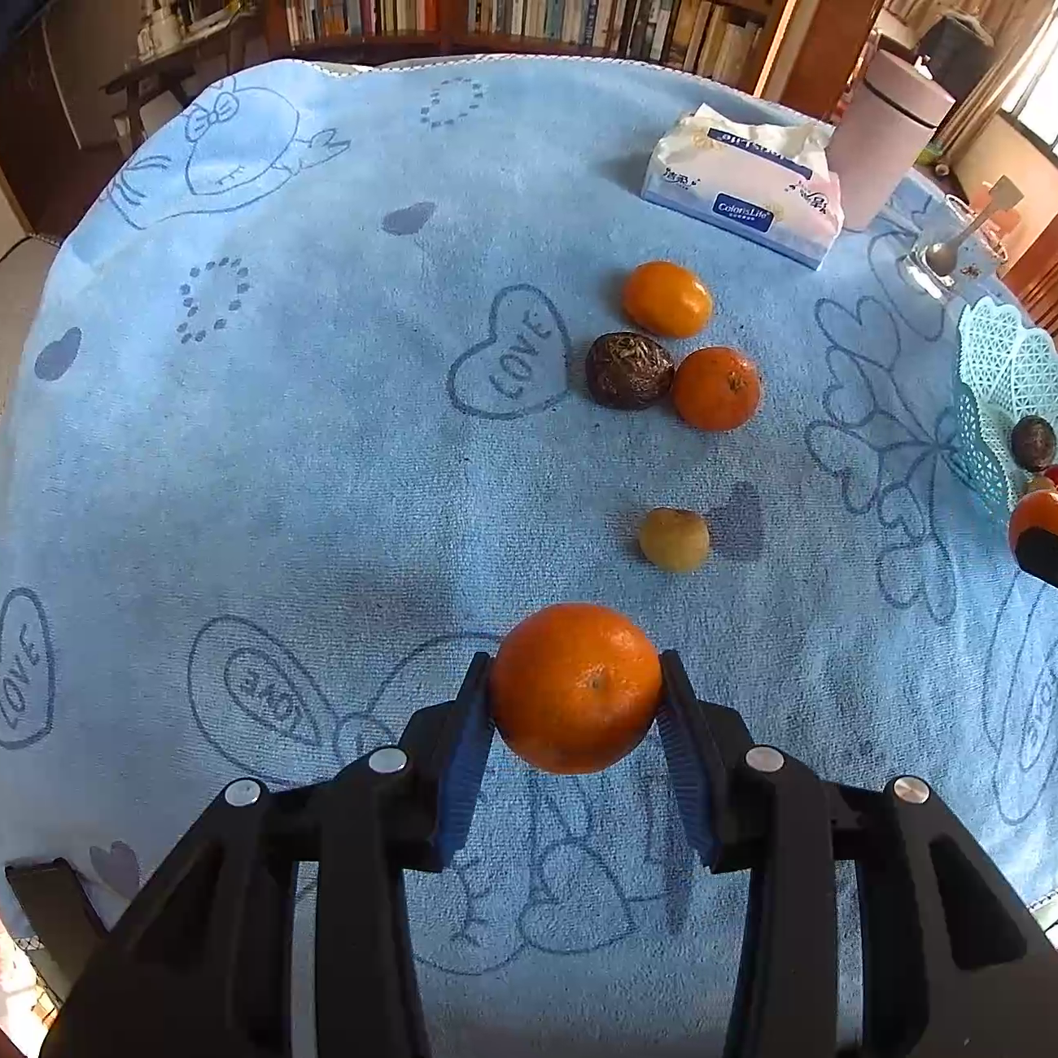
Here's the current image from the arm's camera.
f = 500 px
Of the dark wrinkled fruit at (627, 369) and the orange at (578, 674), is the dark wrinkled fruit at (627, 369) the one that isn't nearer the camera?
yes

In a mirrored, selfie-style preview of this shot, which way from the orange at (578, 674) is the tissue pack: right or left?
left

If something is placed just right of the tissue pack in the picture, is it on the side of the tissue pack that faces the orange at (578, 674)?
no

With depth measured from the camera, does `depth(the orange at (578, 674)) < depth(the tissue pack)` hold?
yes

